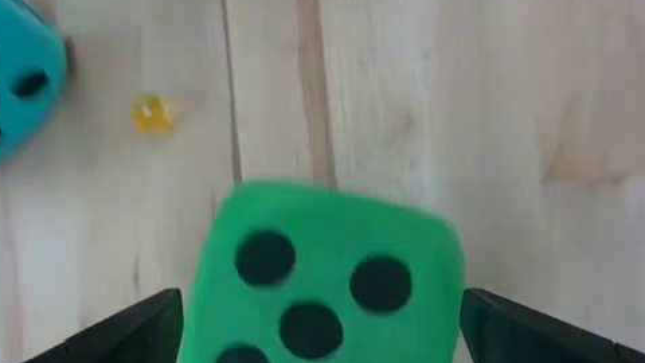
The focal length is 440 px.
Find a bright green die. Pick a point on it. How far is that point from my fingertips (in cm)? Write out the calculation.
Where the fingertips would meet: pixel (325, 304), depth ~ 11.0 cm
Bright green die: pixel (313, 339), depth ~ 11.5 cm
Forward = object depth - fingertip depth = 11.5 - 11.0 = 0.5 cm
Right of the fingertips ~ -0.2 cm
Down from the fingertips ~ 1.0 cm
Total distance = sqrt(forward**2 + right**2 + down**2) = sqrt(0.5**2 + (-0.2)**2 + 1.0**2) = 1.1 cm
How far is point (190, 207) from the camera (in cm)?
20.7
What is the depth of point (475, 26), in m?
0.19
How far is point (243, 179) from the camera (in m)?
0.20
